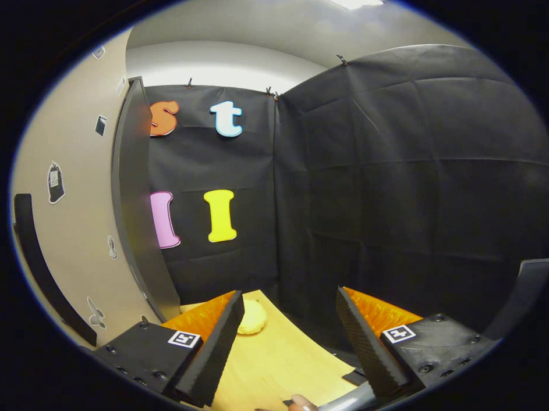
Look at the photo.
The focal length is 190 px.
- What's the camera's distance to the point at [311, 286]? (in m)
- 0.920 m
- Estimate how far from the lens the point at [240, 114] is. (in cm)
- 100.9 cm
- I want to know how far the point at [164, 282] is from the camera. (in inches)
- 19.3 in
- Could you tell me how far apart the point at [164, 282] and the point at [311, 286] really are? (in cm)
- 74.6 cm
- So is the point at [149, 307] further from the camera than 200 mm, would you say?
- Yes
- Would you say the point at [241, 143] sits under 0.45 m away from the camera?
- No
